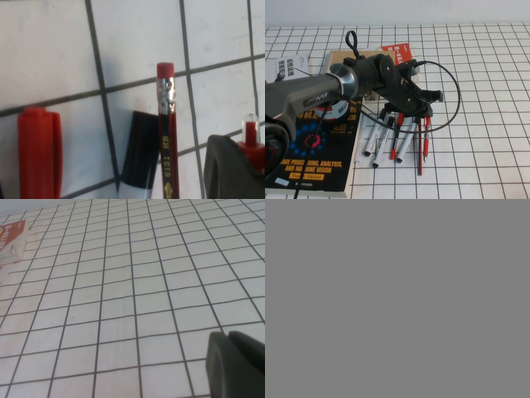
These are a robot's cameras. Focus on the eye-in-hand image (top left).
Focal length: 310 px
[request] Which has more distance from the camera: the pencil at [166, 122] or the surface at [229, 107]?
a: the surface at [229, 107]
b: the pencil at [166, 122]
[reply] a
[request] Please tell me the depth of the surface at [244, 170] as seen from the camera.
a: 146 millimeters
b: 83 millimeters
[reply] b
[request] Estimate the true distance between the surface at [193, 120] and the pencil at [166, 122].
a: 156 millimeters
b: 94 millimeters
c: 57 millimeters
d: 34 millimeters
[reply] c
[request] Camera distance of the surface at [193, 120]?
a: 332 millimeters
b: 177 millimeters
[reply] b
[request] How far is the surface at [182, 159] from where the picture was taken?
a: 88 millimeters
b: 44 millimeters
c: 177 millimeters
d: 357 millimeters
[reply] c
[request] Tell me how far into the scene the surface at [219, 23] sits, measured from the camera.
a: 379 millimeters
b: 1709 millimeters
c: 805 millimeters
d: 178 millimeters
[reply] d
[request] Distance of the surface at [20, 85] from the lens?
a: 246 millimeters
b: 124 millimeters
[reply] b
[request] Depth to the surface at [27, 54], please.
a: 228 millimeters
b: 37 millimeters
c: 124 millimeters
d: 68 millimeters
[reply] c
